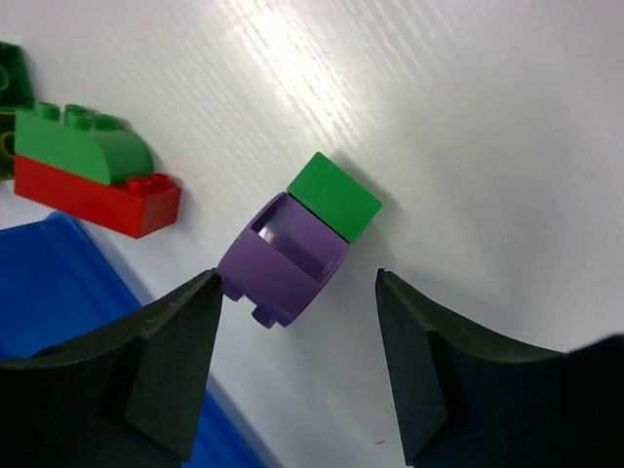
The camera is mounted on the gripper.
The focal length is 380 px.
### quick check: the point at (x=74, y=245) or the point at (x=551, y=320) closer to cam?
the point at (x=551, y=320)

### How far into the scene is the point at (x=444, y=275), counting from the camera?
approximately 17.2 centimeters

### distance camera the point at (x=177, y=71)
approximately 17.3 centimeters

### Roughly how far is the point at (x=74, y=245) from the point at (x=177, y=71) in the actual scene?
approximately 10.3 centimeters

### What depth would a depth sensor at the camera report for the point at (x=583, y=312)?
approximately 16.4 centimeters

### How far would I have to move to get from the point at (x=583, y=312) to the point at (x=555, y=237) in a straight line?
approximately 3.7 centimeters

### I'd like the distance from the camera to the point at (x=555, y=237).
approximately 15.8 centimeters

